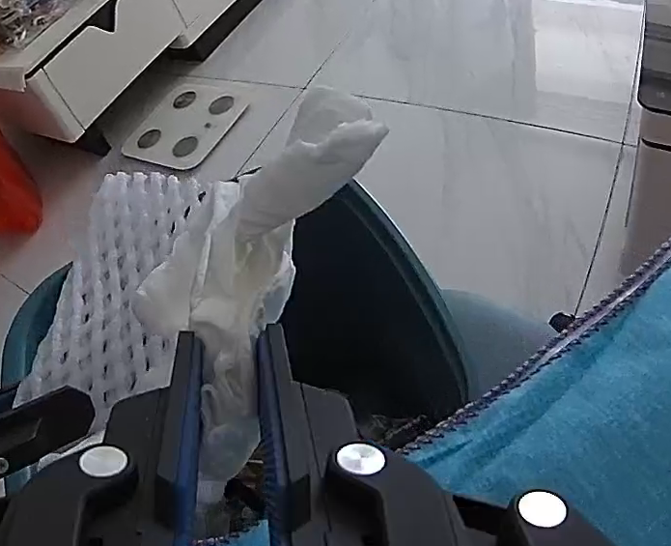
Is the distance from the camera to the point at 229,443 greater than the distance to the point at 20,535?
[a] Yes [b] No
a
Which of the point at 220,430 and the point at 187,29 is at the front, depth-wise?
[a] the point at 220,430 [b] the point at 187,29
a
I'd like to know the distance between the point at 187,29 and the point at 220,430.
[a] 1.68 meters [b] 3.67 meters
a
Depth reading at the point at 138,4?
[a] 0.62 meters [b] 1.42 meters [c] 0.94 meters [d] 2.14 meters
b
